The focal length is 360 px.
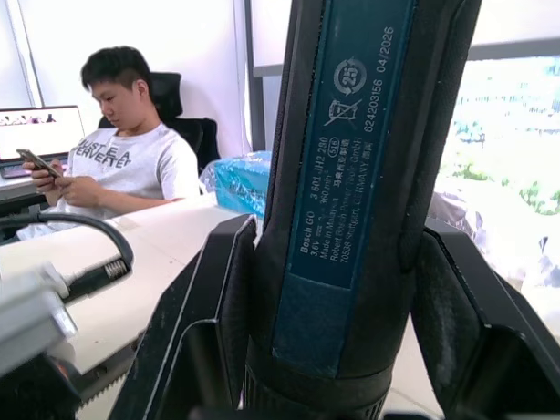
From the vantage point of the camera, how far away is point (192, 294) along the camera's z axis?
0.065m

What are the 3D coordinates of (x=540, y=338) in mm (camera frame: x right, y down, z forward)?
(42, 21, 57)

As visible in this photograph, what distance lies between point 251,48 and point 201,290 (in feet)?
3.565

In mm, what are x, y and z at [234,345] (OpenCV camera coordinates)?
(-9, 26, 69)

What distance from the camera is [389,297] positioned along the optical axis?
0.076 metres

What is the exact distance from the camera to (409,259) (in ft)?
0.243

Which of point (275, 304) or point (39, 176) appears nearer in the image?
point (275, 304)

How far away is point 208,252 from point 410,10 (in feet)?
0.195

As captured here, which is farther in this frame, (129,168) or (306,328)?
(129,168)

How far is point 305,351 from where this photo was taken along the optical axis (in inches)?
3.18

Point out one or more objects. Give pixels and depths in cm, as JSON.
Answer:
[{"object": "seated person", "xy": [127, 167], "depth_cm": 104.9}]

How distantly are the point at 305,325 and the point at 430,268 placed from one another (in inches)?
1.16

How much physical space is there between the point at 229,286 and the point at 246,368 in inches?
1.43

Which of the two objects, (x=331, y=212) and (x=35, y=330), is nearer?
(x=331, y=212)

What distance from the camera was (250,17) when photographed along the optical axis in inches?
39.76

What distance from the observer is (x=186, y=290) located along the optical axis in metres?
0.067

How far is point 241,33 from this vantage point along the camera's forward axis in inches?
41.00

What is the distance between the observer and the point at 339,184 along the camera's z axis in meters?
0.069
